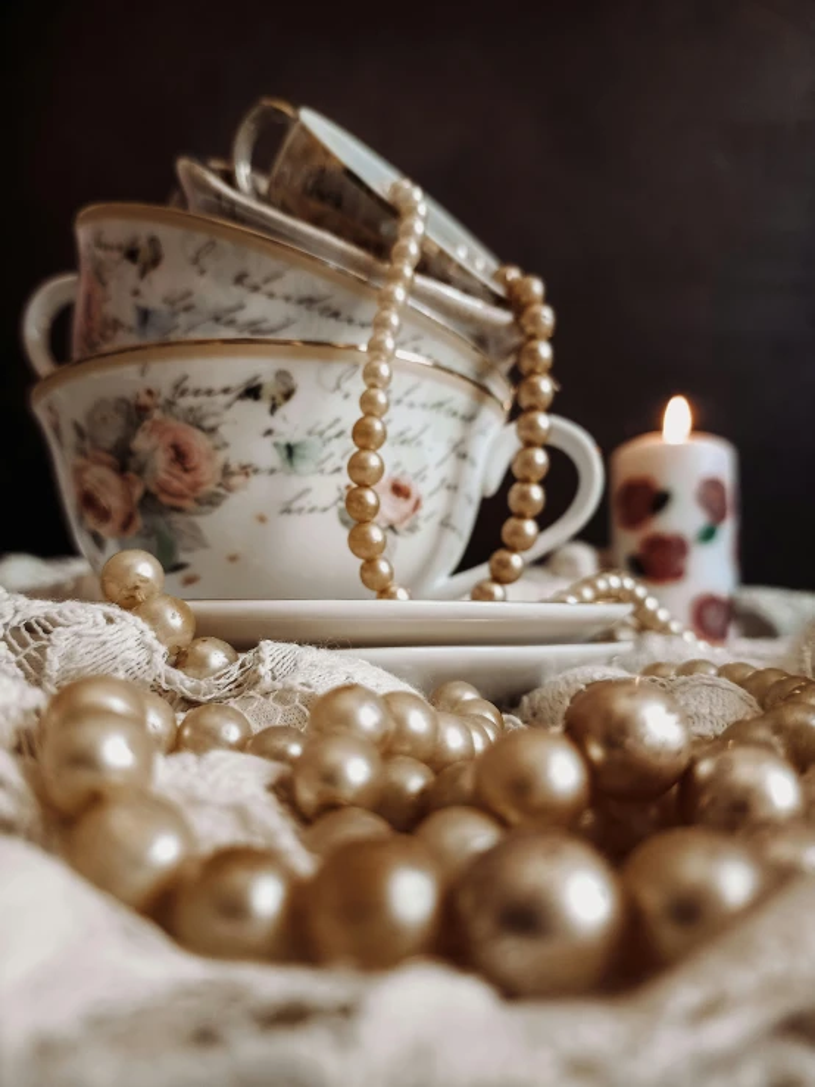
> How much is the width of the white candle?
4.0 centimeters
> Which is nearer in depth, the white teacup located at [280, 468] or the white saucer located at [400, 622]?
the white saucer
